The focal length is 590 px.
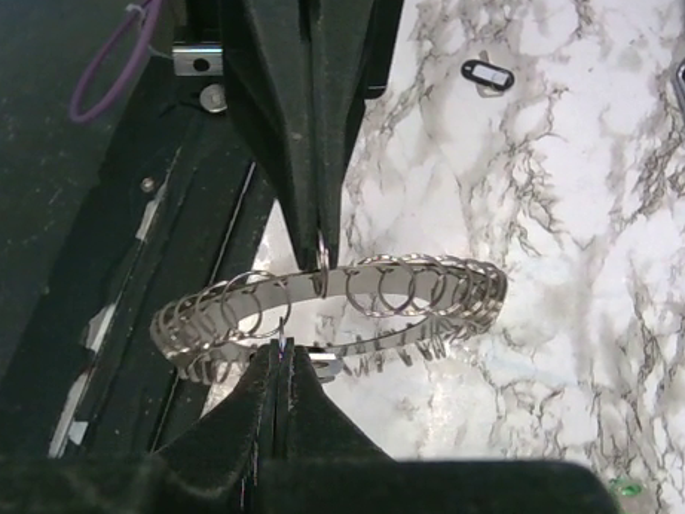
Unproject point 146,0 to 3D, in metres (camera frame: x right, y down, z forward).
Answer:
(-0.193, -0.252, 0.571)

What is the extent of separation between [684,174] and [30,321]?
54.5 cm

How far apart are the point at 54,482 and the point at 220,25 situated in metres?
0.181

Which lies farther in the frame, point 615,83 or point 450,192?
point 615,83

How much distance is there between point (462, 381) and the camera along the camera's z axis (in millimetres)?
427

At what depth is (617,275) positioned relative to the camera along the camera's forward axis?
18.29 inches

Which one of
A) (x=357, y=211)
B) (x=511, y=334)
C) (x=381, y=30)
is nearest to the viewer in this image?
(x=381, y=30)

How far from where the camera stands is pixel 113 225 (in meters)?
0.472

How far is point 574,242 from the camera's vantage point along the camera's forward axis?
47.6 centimetres

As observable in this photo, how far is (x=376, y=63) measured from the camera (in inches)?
8.50

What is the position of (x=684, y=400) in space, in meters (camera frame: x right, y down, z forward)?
(0.245, 0.103, 0.425)

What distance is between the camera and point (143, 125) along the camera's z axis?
0.512 meters

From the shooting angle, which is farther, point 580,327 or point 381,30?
point 580,327

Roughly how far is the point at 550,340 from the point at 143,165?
14.15 inches

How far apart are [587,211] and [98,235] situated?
0.400 meters

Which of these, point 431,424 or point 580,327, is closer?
point 431,424

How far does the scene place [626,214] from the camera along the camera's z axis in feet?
1.600

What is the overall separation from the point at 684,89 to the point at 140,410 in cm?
53.0

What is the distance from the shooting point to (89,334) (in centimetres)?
43.2

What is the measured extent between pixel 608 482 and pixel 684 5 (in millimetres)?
458

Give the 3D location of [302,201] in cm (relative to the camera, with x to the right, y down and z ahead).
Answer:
(-1.2, -1.6, 16.8)

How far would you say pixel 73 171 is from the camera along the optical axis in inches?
19.40

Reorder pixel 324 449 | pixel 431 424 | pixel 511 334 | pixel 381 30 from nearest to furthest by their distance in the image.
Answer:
pixel 324 449
pixel 381 30
pixel 431 424
pixel 511 334
